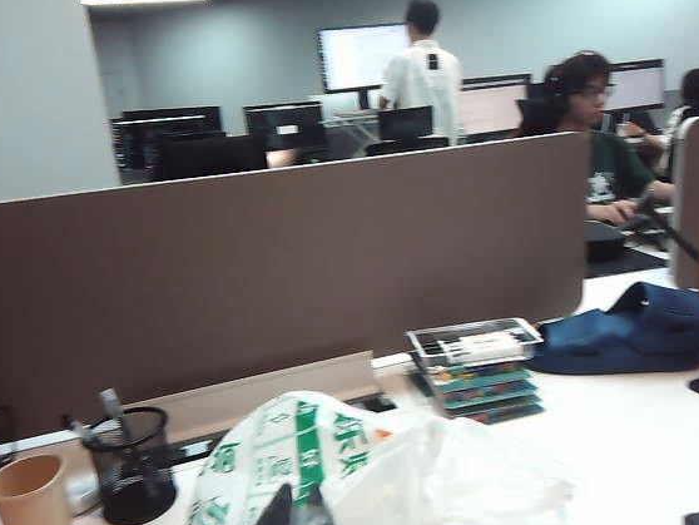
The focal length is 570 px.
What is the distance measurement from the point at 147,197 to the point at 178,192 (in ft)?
0.131

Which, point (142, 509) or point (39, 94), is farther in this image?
point (39, 94)

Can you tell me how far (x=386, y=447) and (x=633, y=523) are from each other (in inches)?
11.22

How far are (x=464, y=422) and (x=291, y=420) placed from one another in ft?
0.709

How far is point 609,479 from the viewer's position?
608 millimetres

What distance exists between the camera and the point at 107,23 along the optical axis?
204.91 inches

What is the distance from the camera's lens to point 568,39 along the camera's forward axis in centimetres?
490.6

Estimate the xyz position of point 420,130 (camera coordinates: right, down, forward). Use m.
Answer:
(0.385, -0.715, 3.111)

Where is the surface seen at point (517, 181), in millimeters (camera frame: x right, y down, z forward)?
(270, -130, 914)

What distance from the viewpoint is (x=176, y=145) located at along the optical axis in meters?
1.916

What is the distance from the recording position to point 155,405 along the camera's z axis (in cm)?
78.7

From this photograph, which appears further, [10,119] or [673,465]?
[10,119]

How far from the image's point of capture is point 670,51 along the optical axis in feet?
16.406

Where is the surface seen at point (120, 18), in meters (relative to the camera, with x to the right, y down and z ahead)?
(-2.045, -2.186, 5.201)

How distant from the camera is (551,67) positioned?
2205mm

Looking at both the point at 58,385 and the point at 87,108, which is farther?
the point at 87,108

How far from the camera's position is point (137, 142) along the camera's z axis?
392.0 centimetres

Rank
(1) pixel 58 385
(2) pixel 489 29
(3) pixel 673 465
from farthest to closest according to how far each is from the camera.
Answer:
(2) pixel 489 29 > (1) pixel 58 385 > (3) pixel 673 465

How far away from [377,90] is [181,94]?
7.395 feet

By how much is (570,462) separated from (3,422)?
71.3 cm

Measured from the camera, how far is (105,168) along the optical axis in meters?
2.389

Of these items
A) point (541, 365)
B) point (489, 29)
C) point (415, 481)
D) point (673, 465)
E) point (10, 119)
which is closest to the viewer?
point (415, 481)

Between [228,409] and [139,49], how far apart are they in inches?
206.43
